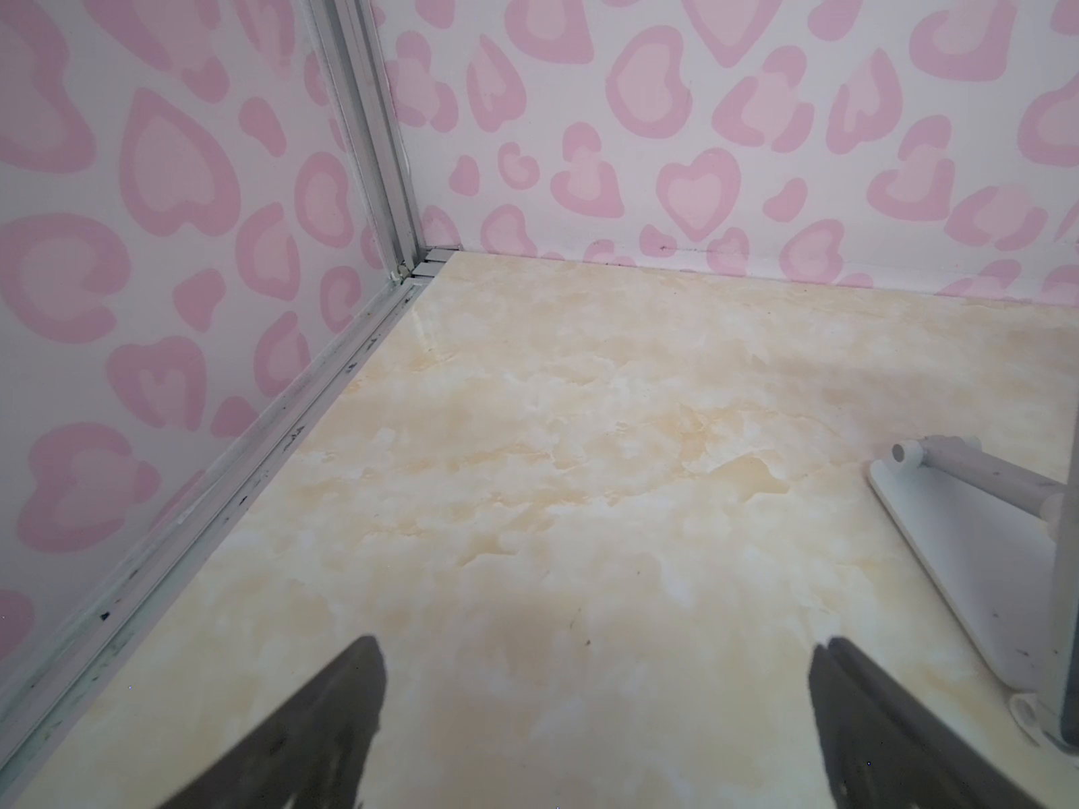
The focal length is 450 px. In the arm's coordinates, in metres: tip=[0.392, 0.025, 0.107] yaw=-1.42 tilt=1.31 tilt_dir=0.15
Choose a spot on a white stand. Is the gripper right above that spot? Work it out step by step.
White stand: at (949, 518)
Where the gripper would land: (588, 786)
Gap right in the image ≈ 0.183 m
Gap up in the image ≈ 0.097 m
Image right, in the arm's axes = (cos(yaw), sin(yaw)) = (cos(-1.42), sin(-1.42)) = (0.150, -0.989)
Image up, in the arm's axes = (-sin(yaw), cos(yaw)) = (0.989, 0.150)
Move = gap right * image right + gap up * image up = 0.183 * (0.150, -0.989) + 0.097 * (0.989, 0.150) = (0.123, -0.166) m
New position = tip + move = (0.392, 0.025) + (0.123, -0.166) = (0.515, -0.141) m
Distance to move = sqrt(0.123^2 + (-0.166)^2) = 0.207 m
Lined up (within 0.02 m)? 0.207 >= 0.02, so no
